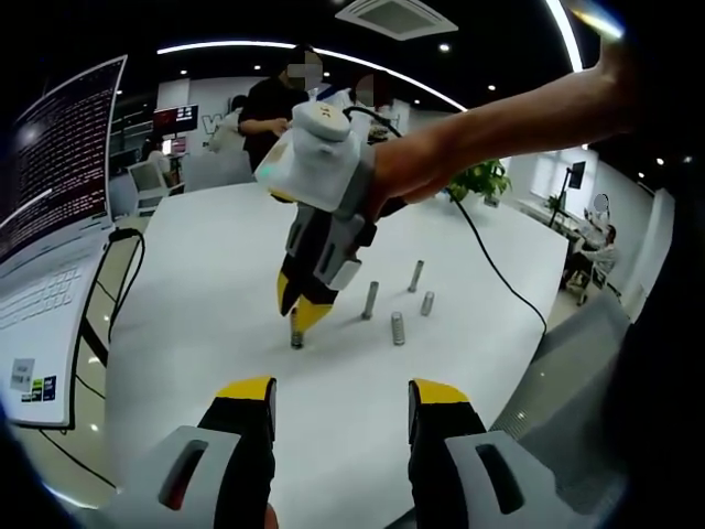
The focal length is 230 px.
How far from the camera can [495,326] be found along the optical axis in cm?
33.5

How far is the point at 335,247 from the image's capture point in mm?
192

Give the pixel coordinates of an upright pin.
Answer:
(296, 335)

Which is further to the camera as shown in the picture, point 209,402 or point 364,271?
point 364,271

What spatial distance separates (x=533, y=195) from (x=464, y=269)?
547.6 centimetres

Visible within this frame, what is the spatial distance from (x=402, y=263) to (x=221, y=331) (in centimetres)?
36.2

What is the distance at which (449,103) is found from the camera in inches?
173.00

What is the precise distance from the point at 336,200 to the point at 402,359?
0.688 ft

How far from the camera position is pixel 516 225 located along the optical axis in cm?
103.5

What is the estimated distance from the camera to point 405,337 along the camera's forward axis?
0.304 meters

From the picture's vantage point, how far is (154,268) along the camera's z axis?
1.172 ft

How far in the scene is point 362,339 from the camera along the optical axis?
29.4 centimetres

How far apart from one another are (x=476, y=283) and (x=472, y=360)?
0.226 meters

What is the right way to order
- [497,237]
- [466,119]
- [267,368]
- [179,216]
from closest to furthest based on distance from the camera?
[466,119] < [267,368] < [179,216] < [497,237]

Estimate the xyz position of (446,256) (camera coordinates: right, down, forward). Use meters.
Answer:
(0.246, -0.046, 0.539)

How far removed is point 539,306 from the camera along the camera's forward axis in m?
0.396

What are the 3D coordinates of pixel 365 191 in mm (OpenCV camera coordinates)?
(13, -63, 168)

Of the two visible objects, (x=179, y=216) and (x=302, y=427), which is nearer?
(x=302, y=427)
